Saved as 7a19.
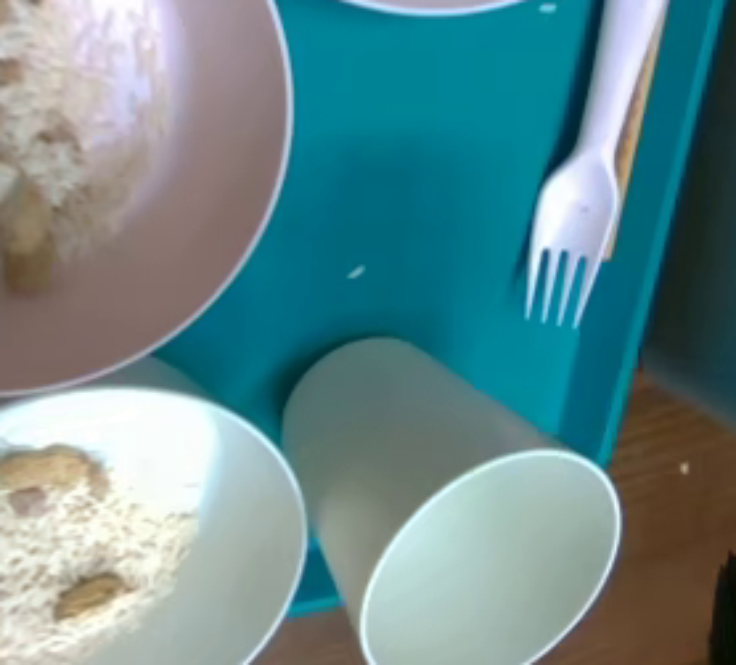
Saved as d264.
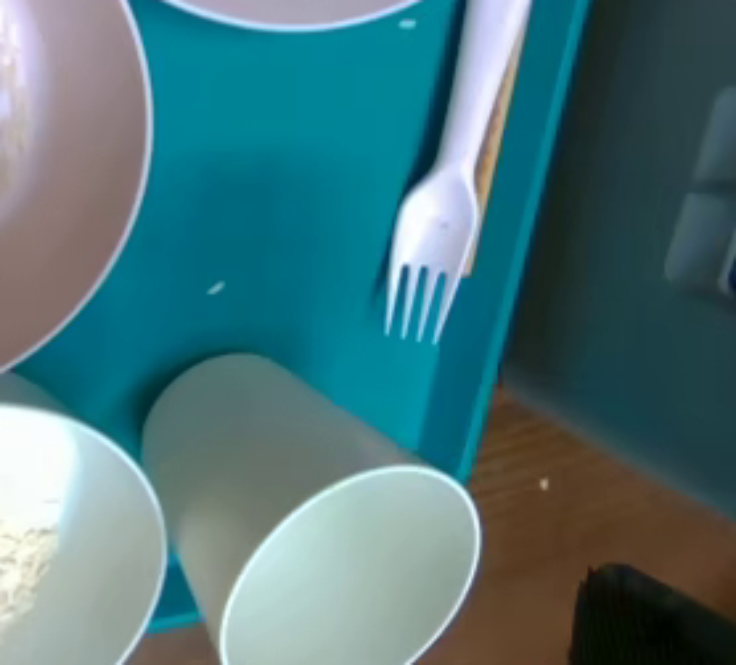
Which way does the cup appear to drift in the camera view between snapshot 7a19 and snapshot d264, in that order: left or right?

Left

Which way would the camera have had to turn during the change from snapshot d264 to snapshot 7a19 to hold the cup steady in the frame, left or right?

Right

